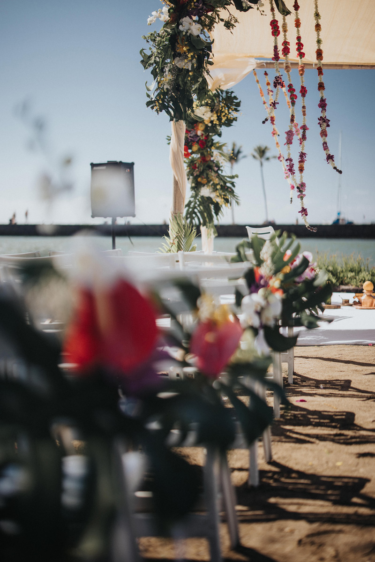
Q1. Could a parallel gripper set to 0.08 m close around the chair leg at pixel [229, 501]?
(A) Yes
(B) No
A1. (A) Yes

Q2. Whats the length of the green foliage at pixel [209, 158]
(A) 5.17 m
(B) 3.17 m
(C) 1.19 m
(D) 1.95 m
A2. (C) 1.19 m

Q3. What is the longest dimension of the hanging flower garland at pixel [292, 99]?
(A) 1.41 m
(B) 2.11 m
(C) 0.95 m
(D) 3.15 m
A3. (A) 1.41 m

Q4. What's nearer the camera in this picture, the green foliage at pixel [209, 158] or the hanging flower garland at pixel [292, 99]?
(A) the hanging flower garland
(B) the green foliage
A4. (A) the hanging flower garland

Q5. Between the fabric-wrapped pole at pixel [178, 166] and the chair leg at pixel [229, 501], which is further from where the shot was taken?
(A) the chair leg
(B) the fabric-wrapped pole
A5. (B) the fabric-wrapped pole

